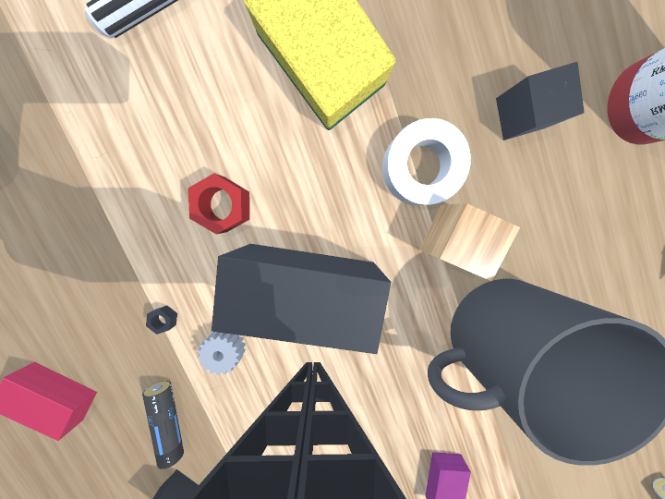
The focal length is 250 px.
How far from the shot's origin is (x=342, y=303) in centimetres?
15.5

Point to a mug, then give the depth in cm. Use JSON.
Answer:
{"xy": [573, 382], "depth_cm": 19.5}

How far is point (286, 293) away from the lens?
154 mm

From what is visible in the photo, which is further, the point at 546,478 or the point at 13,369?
the point at 546,478

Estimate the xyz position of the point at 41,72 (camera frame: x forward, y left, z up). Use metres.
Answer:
(0.192, 0.220, 0.134)

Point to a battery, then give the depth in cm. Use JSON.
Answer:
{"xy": [163, 424], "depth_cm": 21.8}

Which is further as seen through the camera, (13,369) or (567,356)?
(13,369)

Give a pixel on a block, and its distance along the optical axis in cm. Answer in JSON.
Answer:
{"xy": [300, 298], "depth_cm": 15.4}

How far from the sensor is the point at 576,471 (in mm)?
250

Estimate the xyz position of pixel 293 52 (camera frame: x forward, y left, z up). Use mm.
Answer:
(162, 25, 126)

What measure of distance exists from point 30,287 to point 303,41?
0.30m

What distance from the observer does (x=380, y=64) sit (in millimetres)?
164

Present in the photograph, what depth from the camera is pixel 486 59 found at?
19.6 centimetres

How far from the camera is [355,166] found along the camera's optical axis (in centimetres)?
20.4

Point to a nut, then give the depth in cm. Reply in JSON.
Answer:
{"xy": [204, 207], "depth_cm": 19.6}

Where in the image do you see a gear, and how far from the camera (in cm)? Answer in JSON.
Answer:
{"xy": [223, 345], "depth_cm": 20.7}

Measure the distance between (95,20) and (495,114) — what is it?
0.969 feet

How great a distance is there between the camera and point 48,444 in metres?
0.24

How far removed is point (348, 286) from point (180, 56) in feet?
0.69

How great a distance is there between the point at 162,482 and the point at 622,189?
1.621 feet

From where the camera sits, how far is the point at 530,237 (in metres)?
0.22

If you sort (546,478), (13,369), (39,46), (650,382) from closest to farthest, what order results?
(650,382) → (39,46) → (13,369) → (546,478)
